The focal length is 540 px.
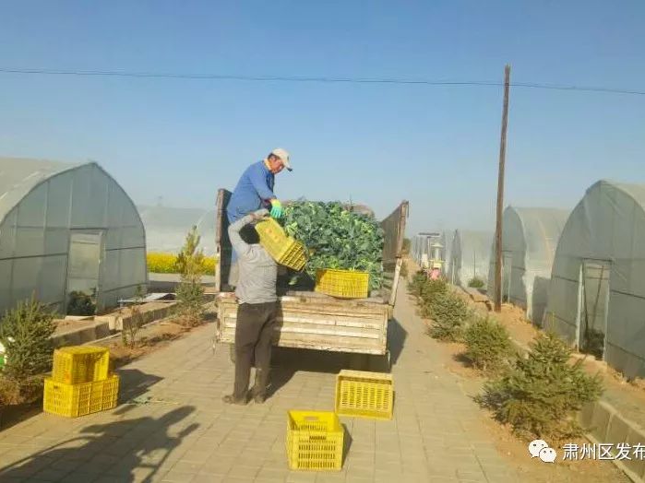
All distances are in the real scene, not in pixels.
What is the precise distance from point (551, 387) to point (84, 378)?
519cm

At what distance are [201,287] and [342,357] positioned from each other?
5125 millimetres

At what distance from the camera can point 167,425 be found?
5.94m

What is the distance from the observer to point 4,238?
35.7 ft

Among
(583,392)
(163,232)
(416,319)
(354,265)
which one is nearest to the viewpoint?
(583,392)

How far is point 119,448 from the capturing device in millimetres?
5194

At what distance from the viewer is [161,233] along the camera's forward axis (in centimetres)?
3093

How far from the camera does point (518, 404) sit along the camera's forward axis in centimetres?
613

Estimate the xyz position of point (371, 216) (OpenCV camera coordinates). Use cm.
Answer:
(87, -45, 961)

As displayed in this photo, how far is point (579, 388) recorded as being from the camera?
593cm

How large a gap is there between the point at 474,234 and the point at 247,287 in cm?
2698

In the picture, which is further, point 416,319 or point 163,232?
point 163,232

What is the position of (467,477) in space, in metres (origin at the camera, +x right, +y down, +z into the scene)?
(1.37, 2.23, 5.13)

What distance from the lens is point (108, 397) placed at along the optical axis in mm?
6267

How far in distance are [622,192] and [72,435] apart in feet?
35.2

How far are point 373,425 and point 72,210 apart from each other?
10.2m

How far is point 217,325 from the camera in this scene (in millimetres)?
7192

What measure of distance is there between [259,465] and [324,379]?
3.58 metres

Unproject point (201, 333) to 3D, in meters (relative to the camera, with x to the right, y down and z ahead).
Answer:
(-2.80, 2.12, 12.49)

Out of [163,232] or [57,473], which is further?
[163,232]

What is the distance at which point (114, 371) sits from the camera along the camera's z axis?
321 inches

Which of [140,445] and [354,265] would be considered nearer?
[140,445]

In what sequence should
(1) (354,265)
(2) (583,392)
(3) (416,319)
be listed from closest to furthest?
(2) (583,392)
(1) (354,265)
(3) (416,319)
